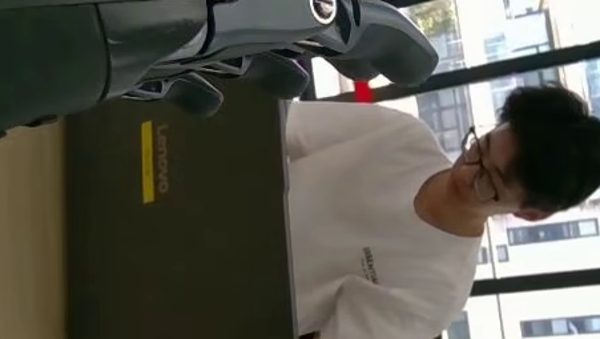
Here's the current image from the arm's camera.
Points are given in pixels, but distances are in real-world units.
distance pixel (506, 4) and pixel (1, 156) 269.1 centimeters
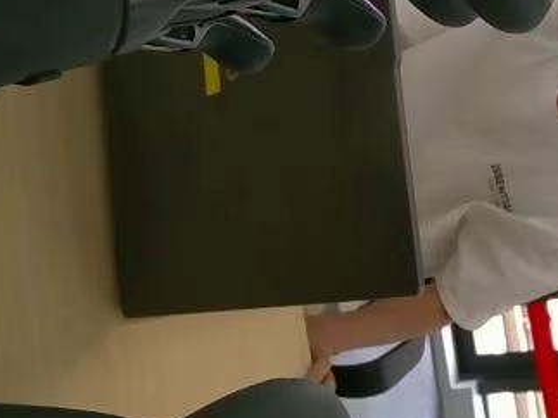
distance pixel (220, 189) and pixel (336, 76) 11.0 centimeters
